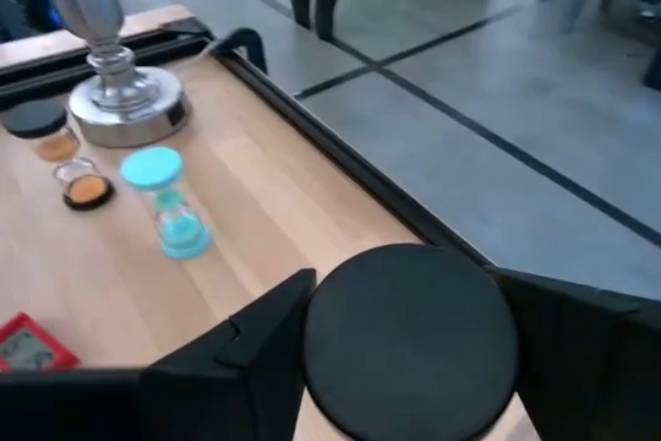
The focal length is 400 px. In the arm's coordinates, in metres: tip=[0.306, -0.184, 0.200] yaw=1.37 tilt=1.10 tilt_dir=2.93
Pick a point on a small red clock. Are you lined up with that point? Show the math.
Small red clock: pixel (20, 348)
Where the gripper would land if it went straight down: (404, 286)
Error right in the picture ≈ -0.264 m
Error up in the picture ≈ 0.067 m (as if seen from straight overhead; perspective puts the point's pixel below the landing spot)
Picture right, in the arm's axes = (cos(yaw), sin(yaw)) = (cos(1.37), sin(1.37)) = (0.199, 0.980)
Picture up, in the arm's axes = (-sin(yaw), cos(yaw)) = (-0.980, 0.199)
Move = error right × picture right + error up × picture up = -0.264 × (0.199, 0.980) + 0.067 × (-0.980, 0.199) = (-0.118, -0.245) m
Goal = tip + move = (0.306, -0.184) + (-0.118, -0.245) = (0.188, -0.429) m
Distance to move = √((-0.118)² + (-0.245)²) = 0.272 m
Lined up (within 0.02 m)? 0.272 ≥ 0.02, so no
